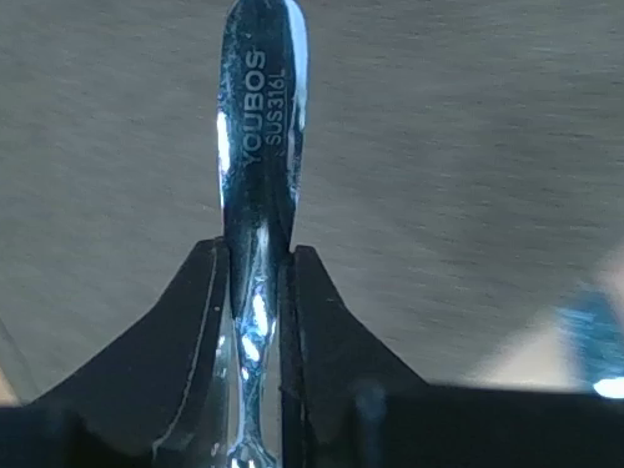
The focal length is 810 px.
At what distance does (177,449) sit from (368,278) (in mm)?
202

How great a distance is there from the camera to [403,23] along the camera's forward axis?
0.724 feet

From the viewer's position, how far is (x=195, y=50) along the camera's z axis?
0.241 meters

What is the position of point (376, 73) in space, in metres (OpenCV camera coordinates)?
(0.018, -0.047, 0.231)

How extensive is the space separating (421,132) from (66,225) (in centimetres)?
14.0

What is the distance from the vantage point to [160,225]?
285 mm

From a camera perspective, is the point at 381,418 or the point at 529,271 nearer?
the point at 381,418

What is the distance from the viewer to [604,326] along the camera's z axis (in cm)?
26.3

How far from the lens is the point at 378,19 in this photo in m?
0.222

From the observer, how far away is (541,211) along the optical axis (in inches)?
9.59

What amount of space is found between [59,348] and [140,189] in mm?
100

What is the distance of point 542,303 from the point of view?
263 mm

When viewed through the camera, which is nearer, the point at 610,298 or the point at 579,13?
the point at 579,13

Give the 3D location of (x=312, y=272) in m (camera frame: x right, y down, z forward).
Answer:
(0.000, 0.006, 0.129)

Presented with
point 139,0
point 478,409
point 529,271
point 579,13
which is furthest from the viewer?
point 529,271

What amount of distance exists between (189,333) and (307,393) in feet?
0.081

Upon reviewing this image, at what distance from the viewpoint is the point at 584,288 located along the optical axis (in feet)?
0.844

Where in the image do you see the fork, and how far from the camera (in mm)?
[261,100], 118 mm
